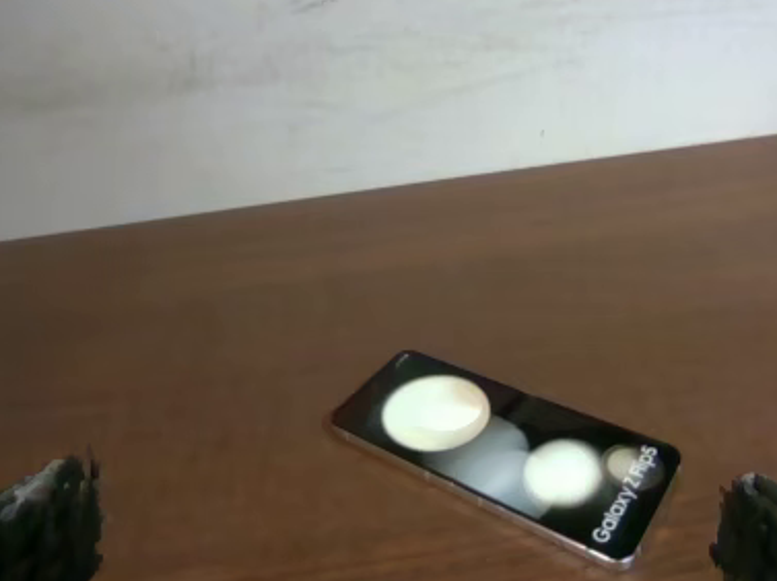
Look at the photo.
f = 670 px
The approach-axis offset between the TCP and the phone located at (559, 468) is 0.165 meters.
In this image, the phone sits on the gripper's right.
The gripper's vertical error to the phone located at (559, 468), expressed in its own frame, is 0.144 meters down.
